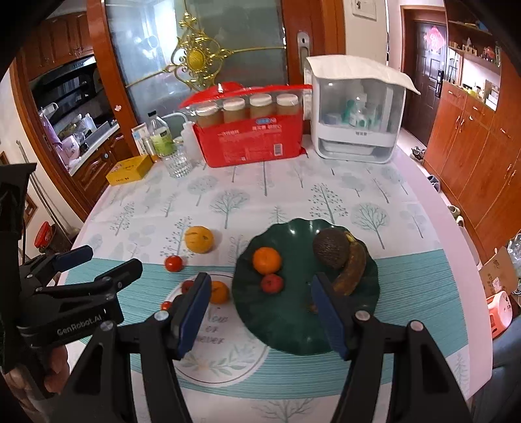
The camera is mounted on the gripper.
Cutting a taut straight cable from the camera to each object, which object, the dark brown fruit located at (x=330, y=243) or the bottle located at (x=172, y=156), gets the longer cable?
the bottle
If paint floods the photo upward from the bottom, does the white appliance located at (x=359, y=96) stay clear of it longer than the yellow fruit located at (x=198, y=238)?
yes
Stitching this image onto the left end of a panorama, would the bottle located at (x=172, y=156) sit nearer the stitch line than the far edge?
no
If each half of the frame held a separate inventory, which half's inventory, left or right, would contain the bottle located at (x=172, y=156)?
left
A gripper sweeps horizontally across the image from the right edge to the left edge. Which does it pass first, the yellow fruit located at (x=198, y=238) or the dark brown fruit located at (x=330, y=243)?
the dark brown fruit
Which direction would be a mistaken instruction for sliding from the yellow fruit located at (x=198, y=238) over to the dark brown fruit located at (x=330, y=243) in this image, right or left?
left
